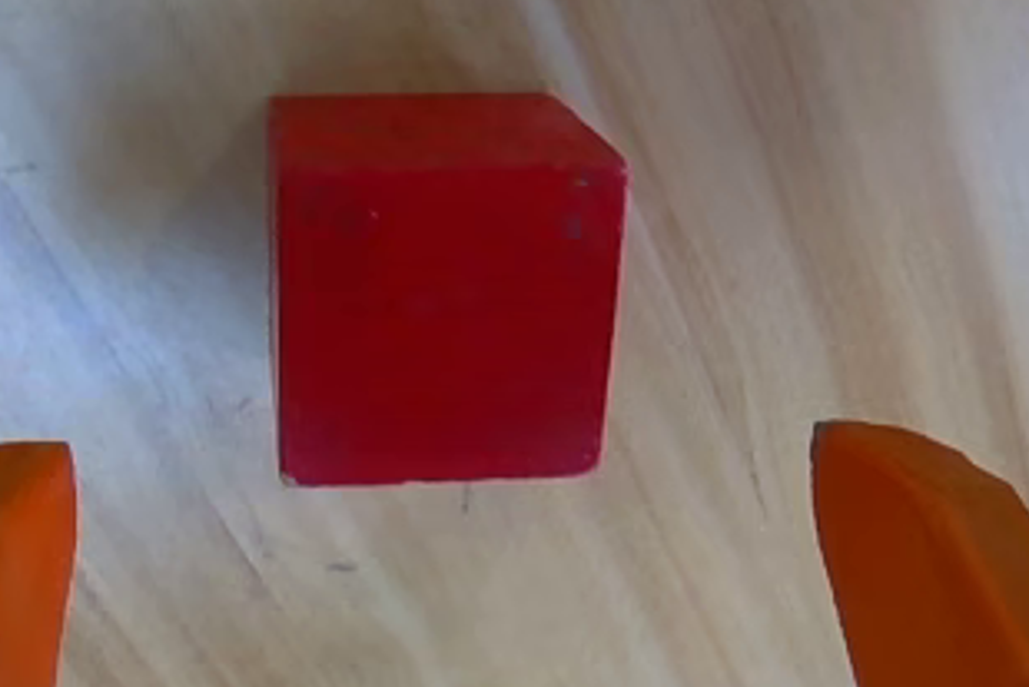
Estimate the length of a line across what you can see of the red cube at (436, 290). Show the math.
Real size ≈ 4.0 cm
Opposite edges: (277, 290), (619, 290)
Apparent size = 619 - 277 = 342 px
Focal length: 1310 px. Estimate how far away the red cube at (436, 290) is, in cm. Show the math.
Depth = focal length · real size / apparent size = 1310 · 4.0 / 342 = 15.3 cm
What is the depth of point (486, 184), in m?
0.146
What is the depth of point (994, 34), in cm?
18.6
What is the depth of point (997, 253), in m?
0.201
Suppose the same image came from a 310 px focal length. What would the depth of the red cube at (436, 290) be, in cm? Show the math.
Depth = focal length · real size / apparent size = 310 · 4.0 / 342 = 3.6 cm
